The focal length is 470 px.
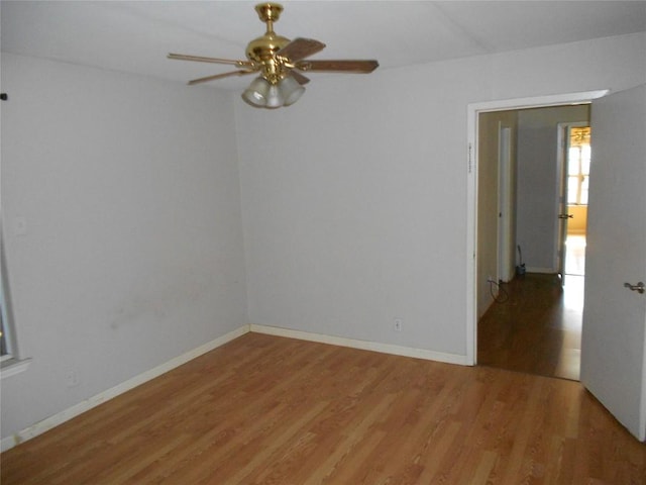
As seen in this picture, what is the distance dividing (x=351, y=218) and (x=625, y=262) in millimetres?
2101

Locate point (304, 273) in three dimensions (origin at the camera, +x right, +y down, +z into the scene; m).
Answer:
(-0.18, 0.30, 4.52)

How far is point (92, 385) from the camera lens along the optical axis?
11.1 ft

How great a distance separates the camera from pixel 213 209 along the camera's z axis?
14.4 ft

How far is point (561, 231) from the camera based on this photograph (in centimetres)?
627

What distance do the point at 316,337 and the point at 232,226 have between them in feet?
4.48

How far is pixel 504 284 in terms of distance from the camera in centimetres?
638

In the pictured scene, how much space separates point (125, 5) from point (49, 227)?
160cm

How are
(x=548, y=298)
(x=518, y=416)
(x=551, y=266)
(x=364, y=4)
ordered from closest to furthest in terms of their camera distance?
1. (x=364, y=4)
2. (x=518, y=416)
3. (x=548, y=298)
4. (x=551, y=266)

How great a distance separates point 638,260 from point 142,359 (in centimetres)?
352

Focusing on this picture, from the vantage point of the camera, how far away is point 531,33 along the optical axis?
114 inches

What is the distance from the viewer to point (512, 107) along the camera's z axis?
11.2 feet

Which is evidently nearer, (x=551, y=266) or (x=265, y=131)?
(x=265, y=131)

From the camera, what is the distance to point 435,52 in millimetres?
3291

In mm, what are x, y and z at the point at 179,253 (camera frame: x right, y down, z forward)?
(-1243, 92, 4047)

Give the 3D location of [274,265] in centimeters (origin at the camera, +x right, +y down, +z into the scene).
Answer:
(-49, 23, 467)

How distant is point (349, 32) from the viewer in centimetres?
273

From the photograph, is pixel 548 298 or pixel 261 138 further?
pixel 548 298

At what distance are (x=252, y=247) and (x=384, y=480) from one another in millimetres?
2796

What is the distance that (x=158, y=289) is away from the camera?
3867 millimetres

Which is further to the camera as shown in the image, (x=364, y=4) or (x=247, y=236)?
(x=247, y=236)

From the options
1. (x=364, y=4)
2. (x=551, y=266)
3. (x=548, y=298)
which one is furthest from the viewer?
(x=551, y=266)

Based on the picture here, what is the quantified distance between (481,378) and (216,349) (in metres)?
2.39
